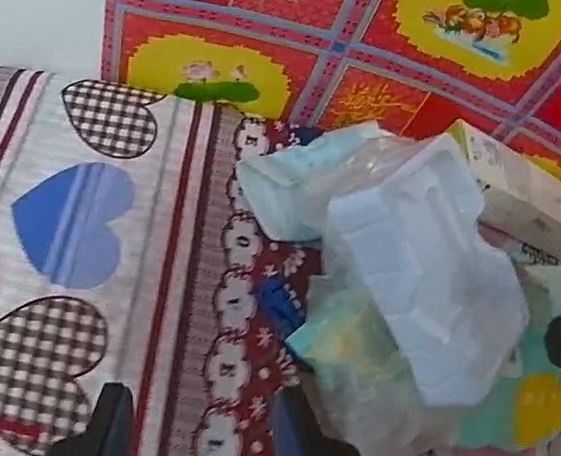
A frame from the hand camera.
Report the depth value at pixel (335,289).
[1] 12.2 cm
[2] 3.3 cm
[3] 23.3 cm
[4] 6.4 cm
[3]
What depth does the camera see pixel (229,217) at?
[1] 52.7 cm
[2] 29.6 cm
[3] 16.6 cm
[2]
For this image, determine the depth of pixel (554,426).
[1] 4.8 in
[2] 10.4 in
[2]
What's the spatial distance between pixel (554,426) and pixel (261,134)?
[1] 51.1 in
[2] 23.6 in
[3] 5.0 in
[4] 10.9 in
[4]
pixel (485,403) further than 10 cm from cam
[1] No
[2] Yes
[2]
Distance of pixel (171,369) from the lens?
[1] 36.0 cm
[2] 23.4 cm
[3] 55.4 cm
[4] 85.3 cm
[2]
